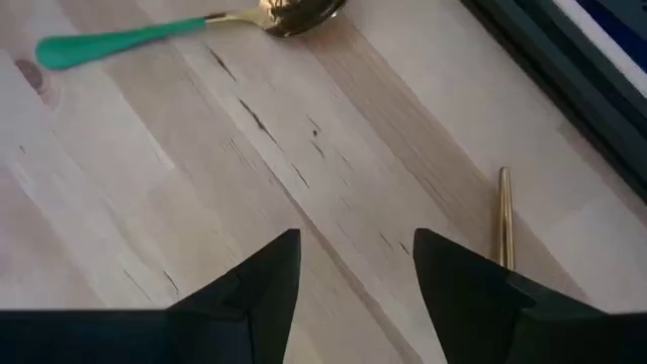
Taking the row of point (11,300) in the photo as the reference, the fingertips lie above it.
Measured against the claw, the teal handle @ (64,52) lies left.
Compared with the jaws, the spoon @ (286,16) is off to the left.
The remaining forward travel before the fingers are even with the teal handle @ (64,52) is 5 inches.
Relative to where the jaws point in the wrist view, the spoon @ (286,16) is 3 inches up.
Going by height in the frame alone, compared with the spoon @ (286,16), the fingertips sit lower.
